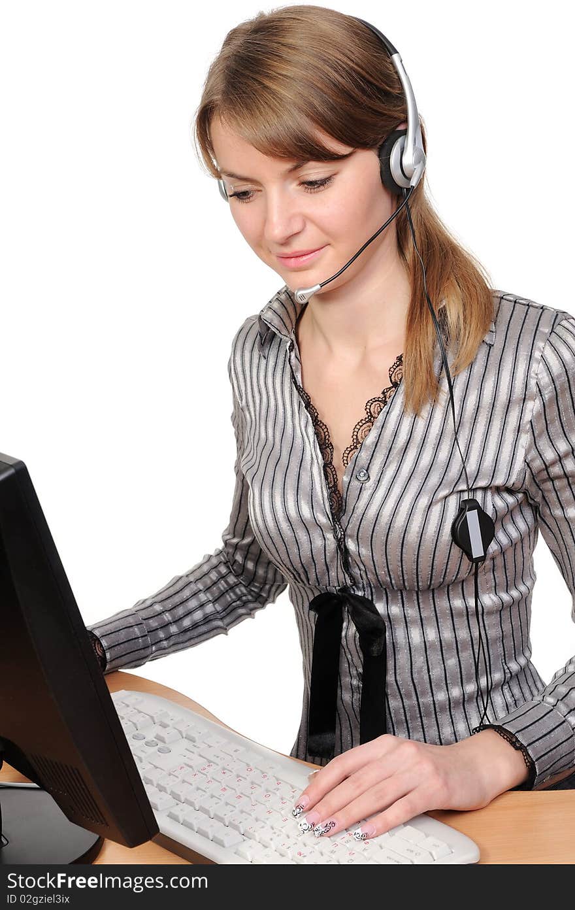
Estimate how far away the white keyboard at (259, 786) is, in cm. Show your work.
Endpoints: (111, 696), (479, 861)
Real span ≈ 34.2 cm
Span in pixels = √((479 - 111)² + (861 - 696)²) = 403 px
Focal length ≈ 2110 px
Depth = focal length × real span / span in pixels = 2110 × 34.2 / 403 = 179.1 cm
